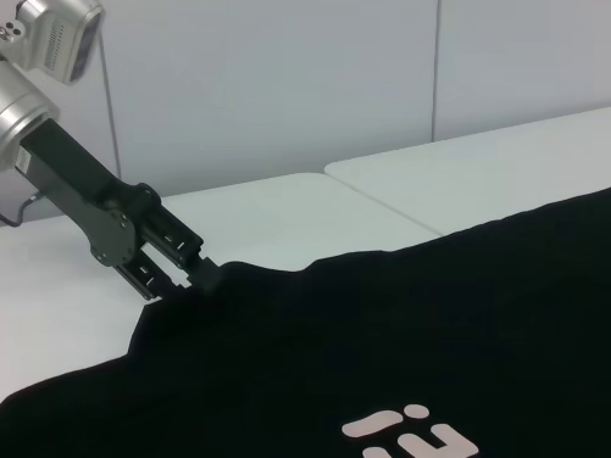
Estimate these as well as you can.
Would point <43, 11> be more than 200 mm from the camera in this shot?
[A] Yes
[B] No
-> A
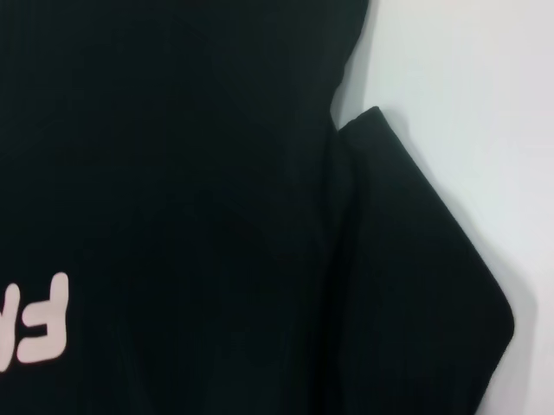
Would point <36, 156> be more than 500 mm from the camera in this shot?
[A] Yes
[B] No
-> B
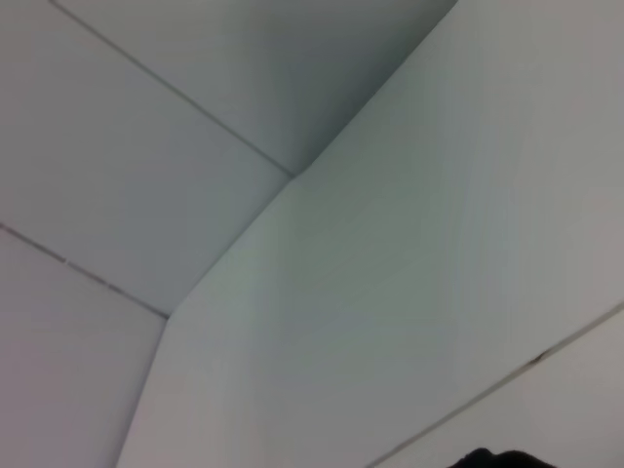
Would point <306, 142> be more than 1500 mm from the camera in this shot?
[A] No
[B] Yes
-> A
